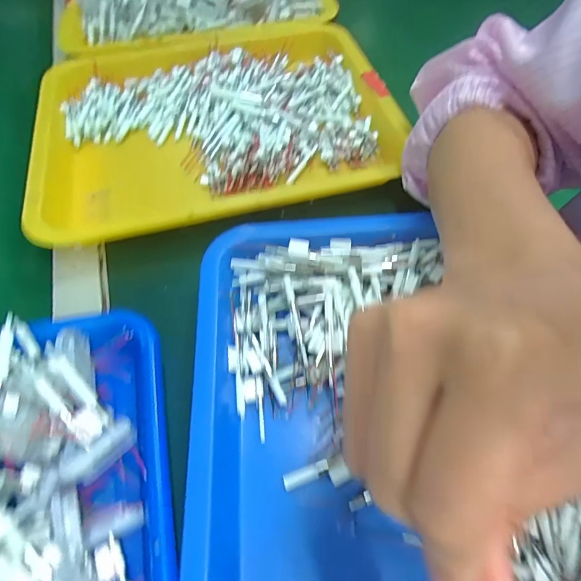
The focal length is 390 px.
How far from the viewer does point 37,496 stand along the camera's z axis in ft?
0.62

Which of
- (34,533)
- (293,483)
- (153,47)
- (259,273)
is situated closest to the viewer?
(34,533)

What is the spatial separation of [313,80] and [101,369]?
355 mm

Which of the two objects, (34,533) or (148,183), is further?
(148,183)

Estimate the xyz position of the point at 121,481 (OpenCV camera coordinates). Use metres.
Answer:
(-0.094, 0.106, 0.213)

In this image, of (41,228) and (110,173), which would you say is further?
(110,173)

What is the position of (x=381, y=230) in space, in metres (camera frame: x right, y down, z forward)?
(0.068, -0.045, 0.290)

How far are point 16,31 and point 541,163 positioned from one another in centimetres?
103.7

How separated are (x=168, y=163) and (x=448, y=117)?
253 mm

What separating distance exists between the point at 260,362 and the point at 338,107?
0.916ft

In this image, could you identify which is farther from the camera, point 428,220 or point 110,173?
point 110,173

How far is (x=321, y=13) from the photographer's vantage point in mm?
453

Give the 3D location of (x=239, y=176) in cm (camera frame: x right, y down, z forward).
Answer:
(-4.5, -10.1, 34.1)

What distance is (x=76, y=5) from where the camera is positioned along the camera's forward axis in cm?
48.1

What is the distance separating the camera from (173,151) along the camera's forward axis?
37.9 cm

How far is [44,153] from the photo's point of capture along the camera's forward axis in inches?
13.69

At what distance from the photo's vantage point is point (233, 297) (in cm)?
27.5

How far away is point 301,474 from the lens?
224mm

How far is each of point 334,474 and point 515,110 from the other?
24.1 centimetres

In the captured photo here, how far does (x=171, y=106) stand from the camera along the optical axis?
0.39 metres

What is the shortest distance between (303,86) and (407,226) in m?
0.21

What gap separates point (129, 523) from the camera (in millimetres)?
205

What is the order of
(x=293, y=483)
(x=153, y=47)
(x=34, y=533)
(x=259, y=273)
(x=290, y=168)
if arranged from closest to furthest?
(x=34, y=533)
(x=293, y=483)
(x=259, y=273)
(x=290, y=168)
(x=153, y=47)
